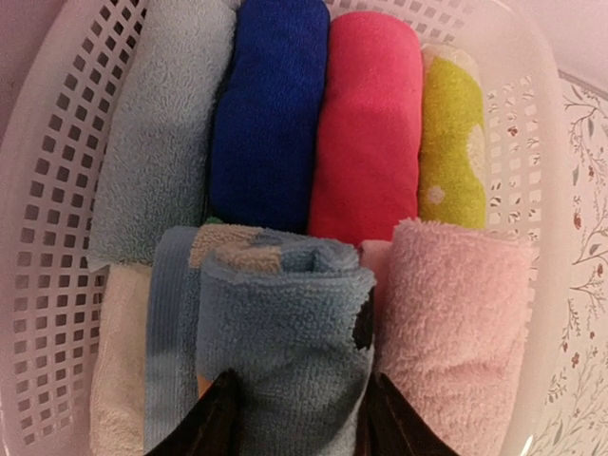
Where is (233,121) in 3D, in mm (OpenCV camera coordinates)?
(-32, -48, 143)

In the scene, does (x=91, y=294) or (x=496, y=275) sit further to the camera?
(x=91, y=294)

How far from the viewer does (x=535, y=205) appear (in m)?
0.139

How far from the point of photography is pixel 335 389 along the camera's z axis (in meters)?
0.082

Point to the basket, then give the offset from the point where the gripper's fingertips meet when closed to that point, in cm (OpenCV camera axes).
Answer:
(38,237), offset (-11.9, -4.5, 1.9)

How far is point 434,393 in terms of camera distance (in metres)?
0.091

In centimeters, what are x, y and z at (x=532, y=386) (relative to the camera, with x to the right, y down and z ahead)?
(11.4, 8.0, 11.8)

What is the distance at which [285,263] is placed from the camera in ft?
0.299

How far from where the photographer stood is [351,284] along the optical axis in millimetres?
85

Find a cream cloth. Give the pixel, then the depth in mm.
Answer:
(119, 380), 130 mm

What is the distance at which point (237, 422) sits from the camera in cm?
8.3

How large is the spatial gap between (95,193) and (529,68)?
0.255 meters

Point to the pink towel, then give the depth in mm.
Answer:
(456, 332), 92 mm

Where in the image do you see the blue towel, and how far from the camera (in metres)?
[285, 323], 0.083 metres

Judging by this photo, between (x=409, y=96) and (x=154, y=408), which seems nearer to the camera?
(x=154, y=408)

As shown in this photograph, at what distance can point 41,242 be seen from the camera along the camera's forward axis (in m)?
0.115

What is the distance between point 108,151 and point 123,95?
1.17 inches

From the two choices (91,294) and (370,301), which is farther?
(91,294)

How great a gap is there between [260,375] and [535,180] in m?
0.161

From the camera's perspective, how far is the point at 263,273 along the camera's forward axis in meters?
0.088

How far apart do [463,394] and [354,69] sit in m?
0.155
